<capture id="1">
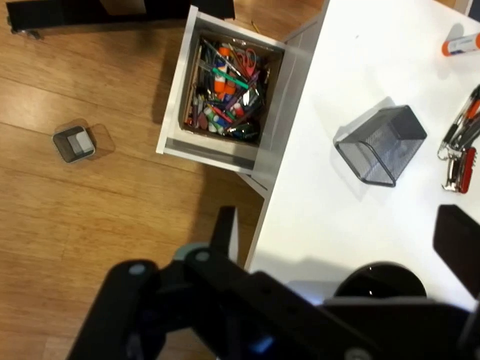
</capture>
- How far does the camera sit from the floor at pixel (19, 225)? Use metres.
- Estimated at 1.28 m.
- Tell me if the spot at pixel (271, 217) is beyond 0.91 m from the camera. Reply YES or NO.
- NO
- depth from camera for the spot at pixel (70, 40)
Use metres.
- The spot at pixel (70, 40) sits about 1.22 m away.
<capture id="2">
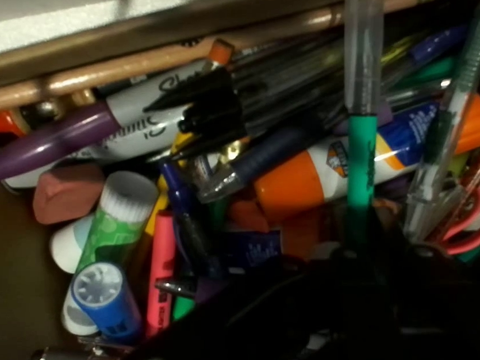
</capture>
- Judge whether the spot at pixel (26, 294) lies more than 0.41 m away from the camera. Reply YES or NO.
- NO
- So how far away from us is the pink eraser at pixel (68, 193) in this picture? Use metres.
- It's about 0.17 m away.
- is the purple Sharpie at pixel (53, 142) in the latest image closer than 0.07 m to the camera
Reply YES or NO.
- NO
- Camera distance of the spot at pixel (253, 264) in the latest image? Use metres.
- Its depth is about 0.19 m.
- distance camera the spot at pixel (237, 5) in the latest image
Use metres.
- About 0.13 m from the camera.
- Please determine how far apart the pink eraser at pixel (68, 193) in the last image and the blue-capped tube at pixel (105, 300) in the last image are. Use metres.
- They're about 0.04 m apart.
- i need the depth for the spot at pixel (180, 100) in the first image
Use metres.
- I'd estimate 0.86 m.
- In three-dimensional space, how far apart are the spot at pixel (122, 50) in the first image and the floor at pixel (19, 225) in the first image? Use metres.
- My estimate is 0.68 m.
